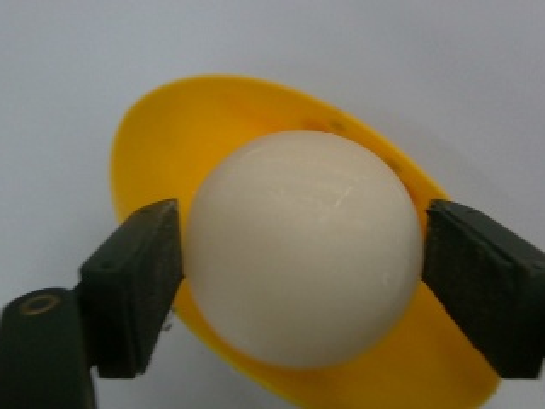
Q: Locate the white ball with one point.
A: (305,247)
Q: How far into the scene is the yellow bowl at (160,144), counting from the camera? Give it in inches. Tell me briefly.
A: The distance between the lens and the yellow bowl at (160,144) is 5 inches.
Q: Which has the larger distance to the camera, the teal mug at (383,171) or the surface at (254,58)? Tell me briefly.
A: I can't see the teal mug here.
